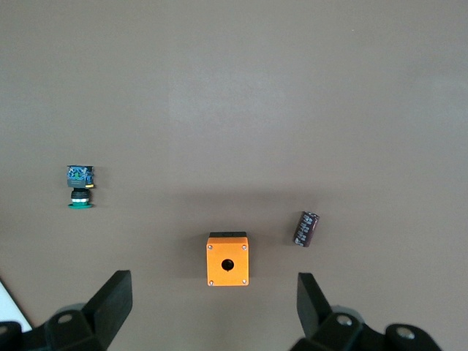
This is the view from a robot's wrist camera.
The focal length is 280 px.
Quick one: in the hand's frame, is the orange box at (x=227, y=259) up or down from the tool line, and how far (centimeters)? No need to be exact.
down by 13
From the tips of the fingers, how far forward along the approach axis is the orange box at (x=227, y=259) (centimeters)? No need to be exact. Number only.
32
